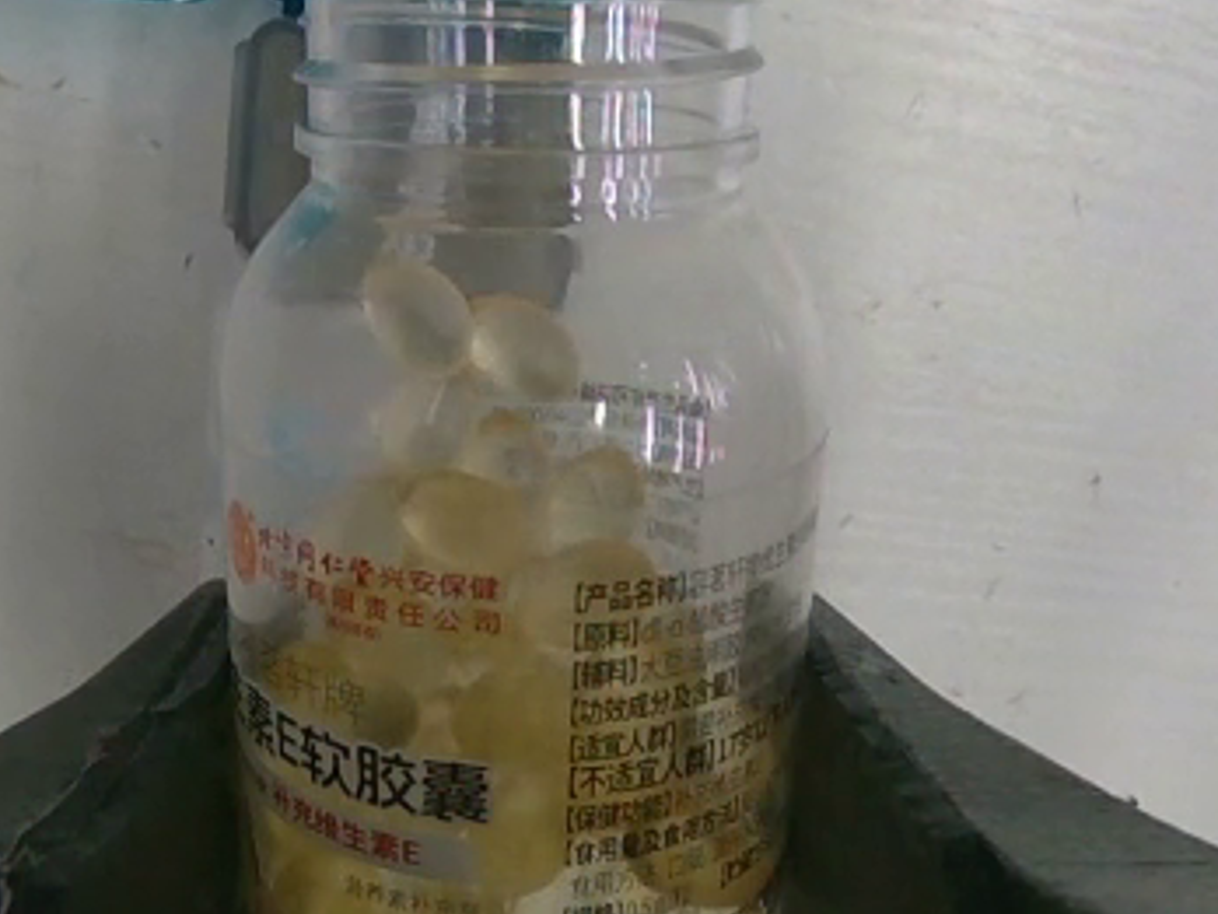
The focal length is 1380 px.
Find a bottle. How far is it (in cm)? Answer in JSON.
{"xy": [526, 393], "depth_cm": 9.7}
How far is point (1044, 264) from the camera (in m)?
0.184
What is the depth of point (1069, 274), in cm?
18.5
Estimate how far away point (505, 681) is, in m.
0.100
